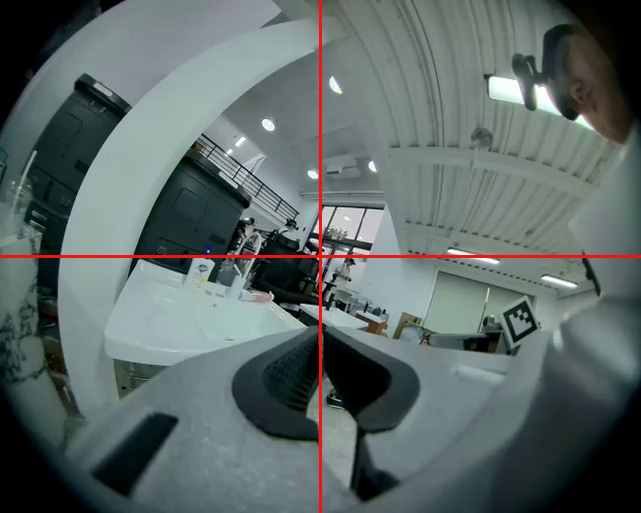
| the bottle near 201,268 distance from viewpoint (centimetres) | 51 |
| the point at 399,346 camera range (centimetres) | 7 |
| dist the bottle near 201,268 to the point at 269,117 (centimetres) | 619 |
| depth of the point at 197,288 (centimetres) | 52 |
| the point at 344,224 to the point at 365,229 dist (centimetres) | 103 |
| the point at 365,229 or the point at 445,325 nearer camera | point at 445,325 |
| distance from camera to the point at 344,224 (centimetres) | 665 |
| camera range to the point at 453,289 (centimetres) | 376 |
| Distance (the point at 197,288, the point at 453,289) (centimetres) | 574 |
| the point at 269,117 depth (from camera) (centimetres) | 417 |
